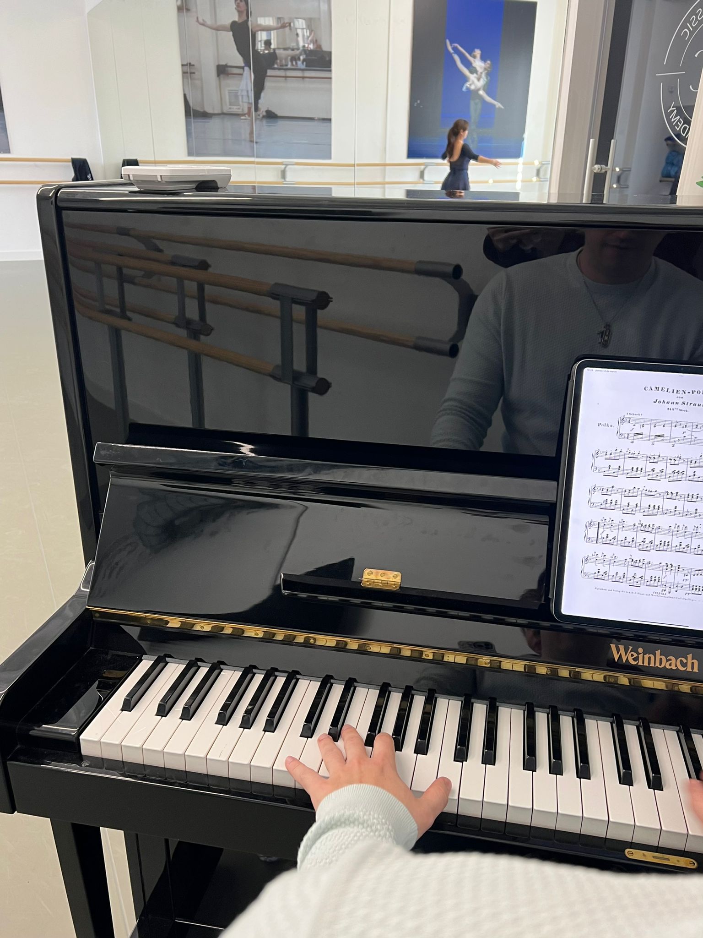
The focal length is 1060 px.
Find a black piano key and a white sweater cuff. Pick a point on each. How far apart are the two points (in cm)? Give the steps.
Black piano key: at (621, 750), depth ≈ 105.4 cm
White sweater cuff: at (356, 824), depth ≈ 89.4 cm
Gap across the image ≈ 26.6 cm
Depth gap = 105.4 − 89.4 = 16.0 cm
Straight-line distance = √(gap across the image² + depth gap²) = √(26.6² + 16.0²) = 31.0 cm
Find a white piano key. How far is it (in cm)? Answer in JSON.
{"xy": [615, 790], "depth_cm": 102.5}
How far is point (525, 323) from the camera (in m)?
1.134
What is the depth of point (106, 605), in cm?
120.4
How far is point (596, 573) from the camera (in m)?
1.108
